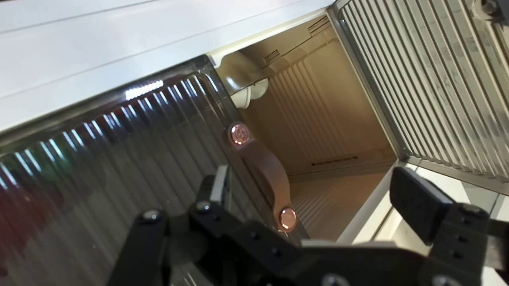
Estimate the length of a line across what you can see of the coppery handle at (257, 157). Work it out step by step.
Real span ≈ 9.3 cm
Endpoints: (237, 122), (296, 223)
Span in the image = √((296 - 237)² + (223 - 122)²) = 117 px
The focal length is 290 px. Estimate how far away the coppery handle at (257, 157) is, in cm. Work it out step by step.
Distance from the camera = focal length × real span / span in the image = 290 × 9.3 / 117 = 23.1 cm
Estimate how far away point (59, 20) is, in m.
0.172
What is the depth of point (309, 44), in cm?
41.5
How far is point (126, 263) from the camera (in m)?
0.086
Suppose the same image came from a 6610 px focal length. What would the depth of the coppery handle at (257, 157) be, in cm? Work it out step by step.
Distance from the camera = focal length × real span / span in the image = 6610 × 9.3 / 117 = 525.4 cm
